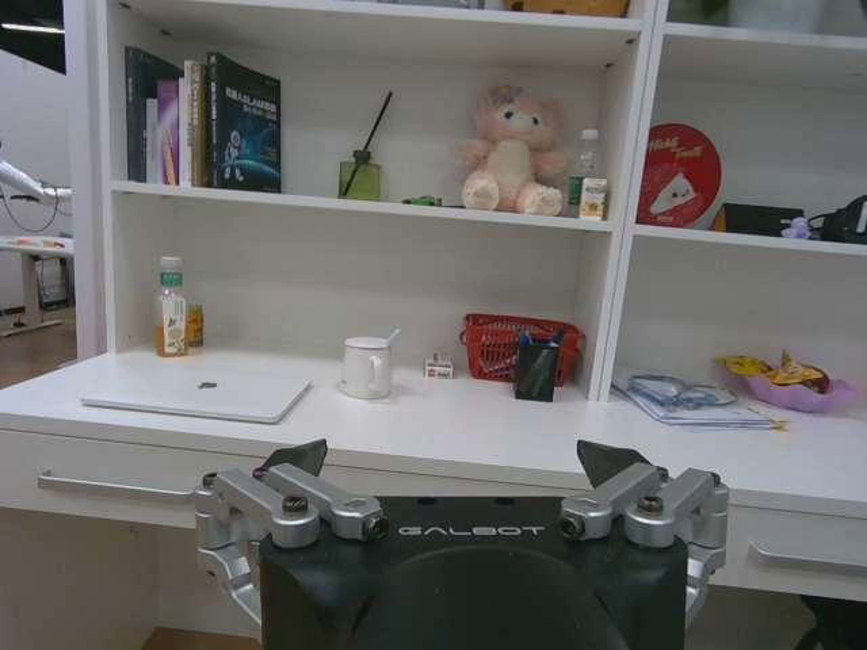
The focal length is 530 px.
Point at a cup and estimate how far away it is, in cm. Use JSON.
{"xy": [366, 355], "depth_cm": 92.1}
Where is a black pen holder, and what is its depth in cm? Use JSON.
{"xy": [537, 358], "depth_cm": 99.2}
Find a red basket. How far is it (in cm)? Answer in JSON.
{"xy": [489, 337], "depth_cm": 108.5}
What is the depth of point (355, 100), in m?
1.185
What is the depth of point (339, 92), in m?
1.183
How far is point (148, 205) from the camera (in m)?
1.120
